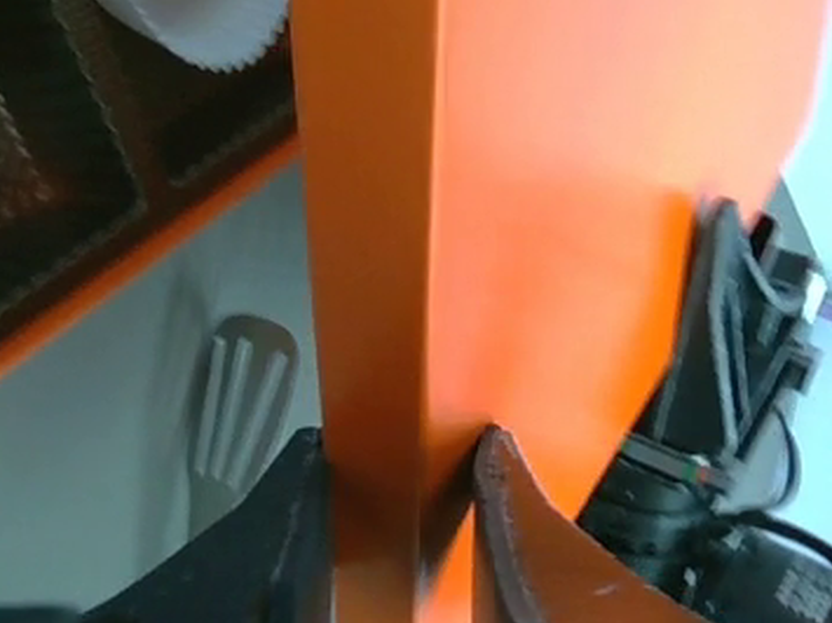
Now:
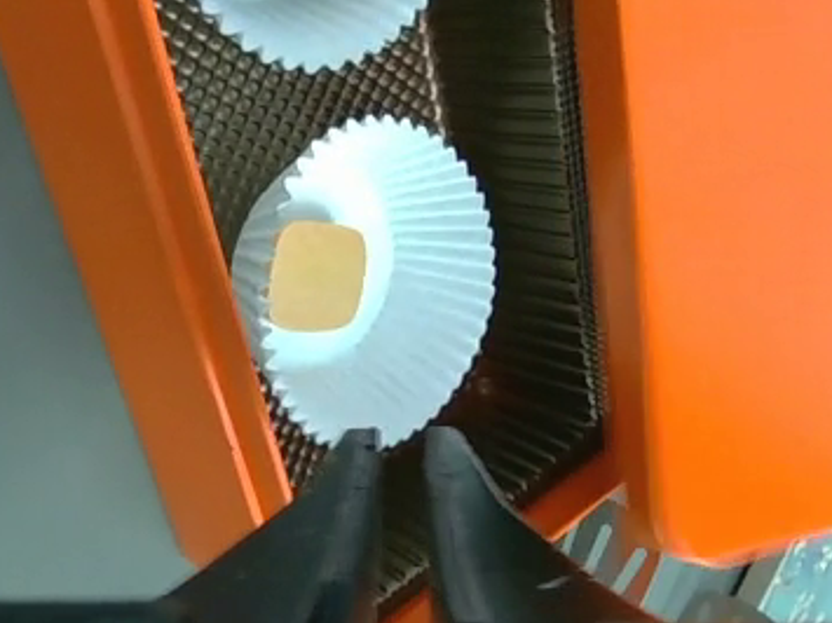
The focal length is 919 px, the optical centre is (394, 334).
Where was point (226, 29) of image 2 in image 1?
out of view
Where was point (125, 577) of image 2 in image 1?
out of view
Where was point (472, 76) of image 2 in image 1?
out of view
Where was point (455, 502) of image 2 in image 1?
on the gripper
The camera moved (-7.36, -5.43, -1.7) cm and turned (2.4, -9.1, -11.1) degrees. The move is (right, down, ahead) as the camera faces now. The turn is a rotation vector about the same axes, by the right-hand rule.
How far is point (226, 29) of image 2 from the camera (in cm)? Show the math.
In image 1: out of view, so can't triangulate
Depth by eye ~ 16.9 cm
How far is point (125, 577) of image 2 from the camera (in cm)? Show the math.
In image 1: out of view, so can't triangulate
Depth by eye ~ 21.6 cm
